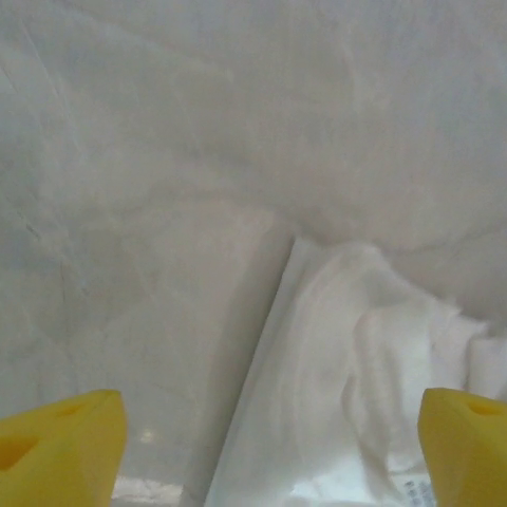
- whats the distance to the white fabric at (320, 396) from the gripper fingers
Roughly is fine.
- ~8 centimeters.
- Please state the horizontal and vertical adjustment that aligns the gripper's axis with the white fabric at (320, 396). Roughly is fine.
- 2 centimeters to the right; 5 centimeters down.
